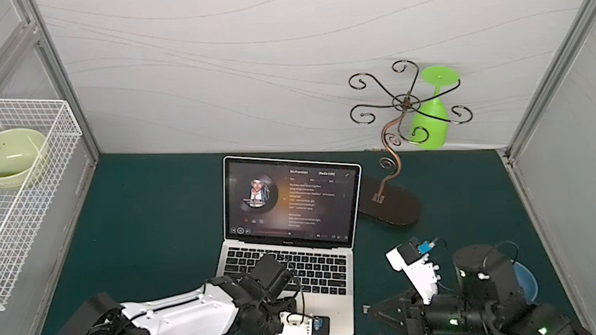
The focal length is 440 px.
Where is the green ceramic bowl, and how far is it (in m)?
(4, 158), 0.749 m
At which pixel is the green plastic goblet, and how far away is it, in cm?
(432, 118), 85.8 cm
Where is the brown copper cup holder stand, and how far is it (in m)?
(401, 111), 0.884 m
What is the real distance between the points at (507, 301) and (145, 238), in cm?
79.8
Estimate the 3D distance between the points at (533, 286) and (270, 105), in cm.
74.7
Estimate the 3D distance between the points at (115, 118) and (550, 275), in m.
1.139
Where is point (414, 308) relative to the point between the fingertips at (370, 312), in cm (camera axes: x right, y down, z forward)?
4.5, -3.1, -9.5
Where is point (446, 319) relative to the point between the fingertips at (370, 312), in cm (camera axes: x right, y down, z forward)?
9.0, -1.6, -9.4
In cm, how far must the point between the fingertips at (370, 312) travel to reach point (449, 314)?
13.7
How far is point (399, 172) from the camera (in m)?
1.016
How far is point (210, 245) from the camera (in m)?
1.035
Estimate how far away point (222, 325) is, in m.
0.614
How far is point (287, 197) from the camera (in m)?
0.999
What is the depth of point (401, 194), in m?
1.123
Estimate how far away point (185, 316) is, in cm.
55.0
